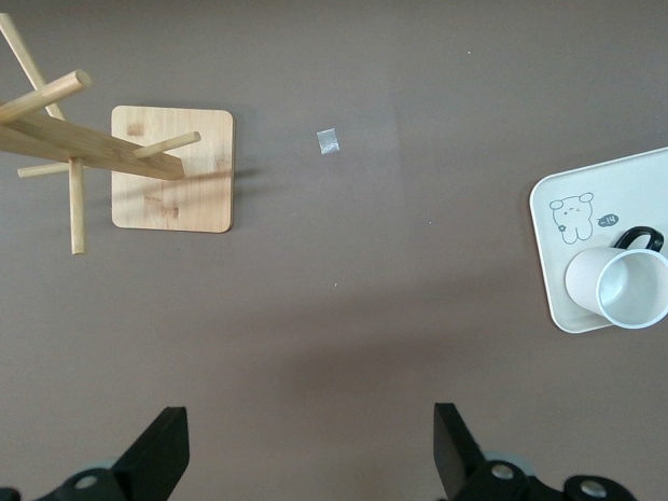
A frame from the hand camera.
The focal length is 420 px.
Q1. From the camera, how far is pixel 191,451? (in centimeters)
A1. about 58.8 cm

Q2. Estimate the distance between the camera and pixel 264,336. (in centimeters)
A2. about 57.6 cm

Q3. Looking at this photo, what's the depth of pixel 44,367? (in centimeters)
A3. about 58.6 cm

Q4. what is distance of pixel 217,231 to the camera
(in centimeters)
A4. about 56.1 cm

Q5. Tell me how far it is between pixel 44,367 and pixel 294,137. (in centimeters)
A5. about 47.6 cm

Q6. Is the gap between the camera and pixel 346,51 smaller than 100 cm? Write 1 for yes and 0 for no.
A6. 1

Q7. Estimate how far from the lens pixel 59,352 is. (in centimeters)
A7. about 58.4 cm

Q8. Roughly how far is pixel 217,231 from pixel 59,352 in the actual scene? (in centimeters)
A8. about 28.6 cm

